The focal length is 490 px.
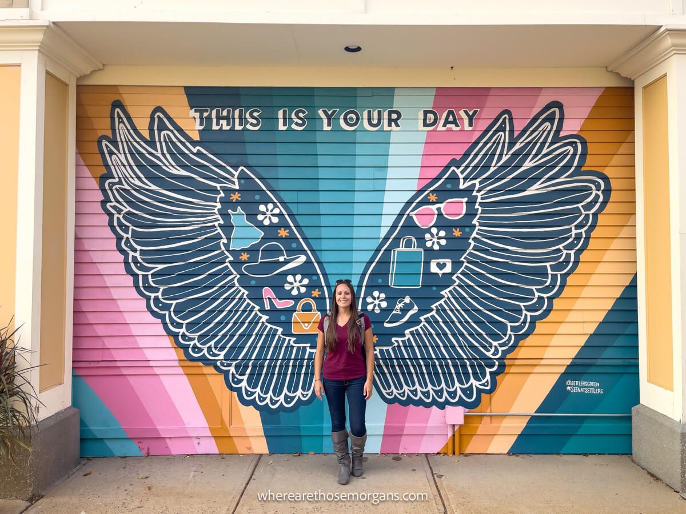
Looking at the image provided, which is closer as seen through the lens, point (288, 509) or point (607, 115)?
point (288, 509)

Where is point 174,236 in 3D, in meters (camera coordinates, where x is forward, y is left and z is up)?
(4.80, 1.66, 0.21)

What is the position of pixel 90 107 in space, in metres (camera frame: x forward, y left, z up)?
(4.82, 2.50, 1.48)

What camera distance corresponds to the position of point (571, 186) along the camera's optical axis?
4844mm

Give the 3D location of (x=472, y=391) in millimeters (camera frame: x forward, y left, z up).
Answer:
(4742, -1261, -1311)

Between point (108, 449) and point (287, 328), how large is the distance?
6.74 ft

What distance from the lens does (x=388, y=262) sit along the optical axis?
4805mm

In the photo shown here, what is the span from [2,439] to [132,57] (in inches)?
136

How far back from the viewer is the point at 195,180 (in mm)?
4832

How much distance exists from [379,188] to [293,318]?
1.54 metres

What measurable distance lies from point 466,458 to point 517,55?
384 cm

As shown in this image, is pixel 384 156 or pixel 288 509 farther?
pixel 384 156

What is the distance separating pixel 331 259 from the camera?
480 centimetres

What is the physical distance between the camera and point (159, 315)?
4758 millimetres

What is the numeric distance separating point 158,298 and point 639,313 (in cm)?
465

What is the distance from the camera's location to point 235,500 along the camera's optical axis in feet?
12.6

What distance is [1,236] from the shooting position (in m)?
4.05

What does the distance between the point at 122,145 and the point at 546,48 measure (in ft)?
13.6

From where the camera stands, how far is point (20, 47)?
4.07 meters

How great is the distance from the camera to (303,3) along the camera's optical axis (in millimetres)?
4125
